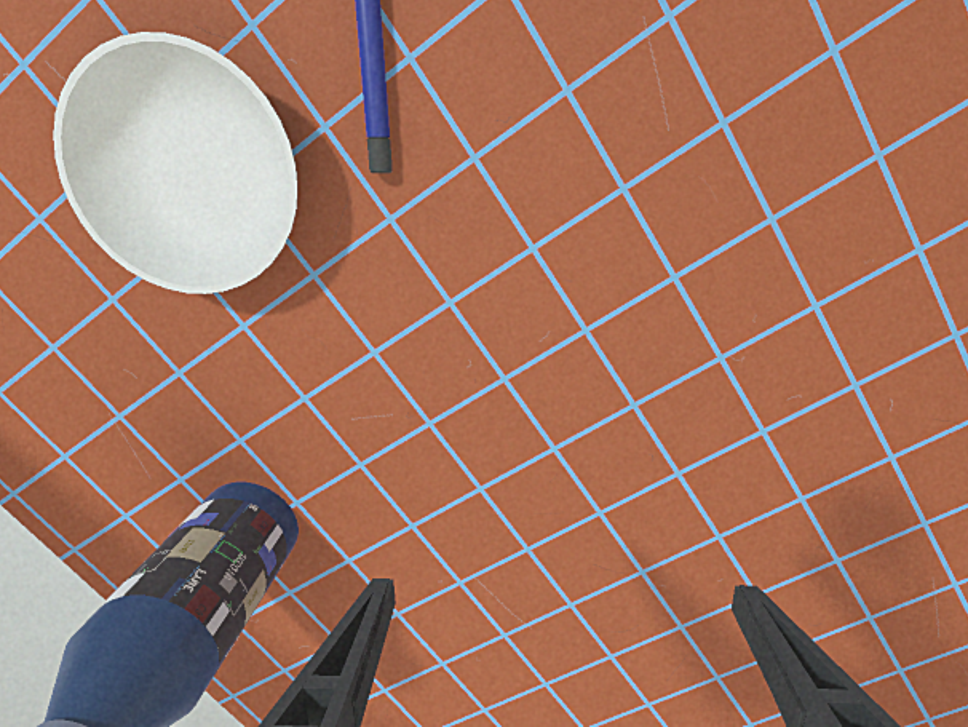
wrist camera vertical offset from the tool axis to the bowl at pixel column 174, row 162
9.7 cm up
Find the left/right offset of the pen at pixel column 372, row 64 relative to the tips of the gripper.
6.9 cm to the left
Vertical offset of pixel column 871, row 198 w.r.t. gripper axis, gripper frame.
8.2 cm up
